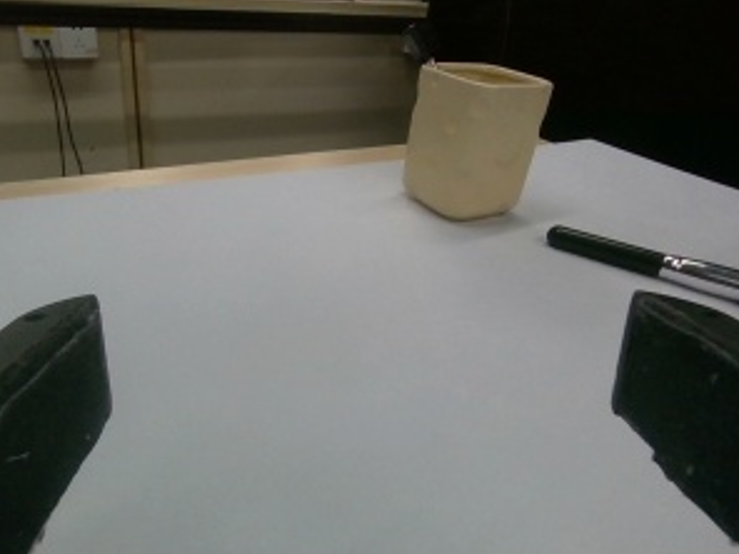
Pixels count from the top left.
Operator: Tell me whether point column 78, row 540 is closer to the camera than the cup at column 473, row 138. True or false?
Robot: true
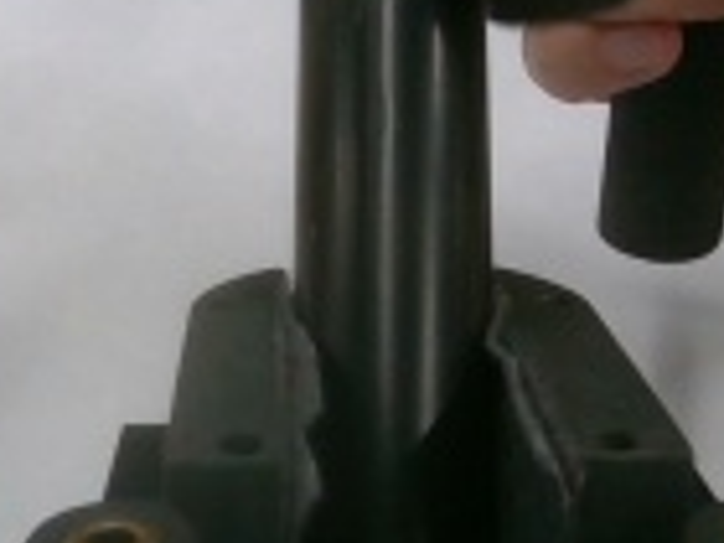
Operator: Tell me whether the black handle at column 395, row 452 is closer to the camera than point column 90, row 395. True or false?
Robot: true
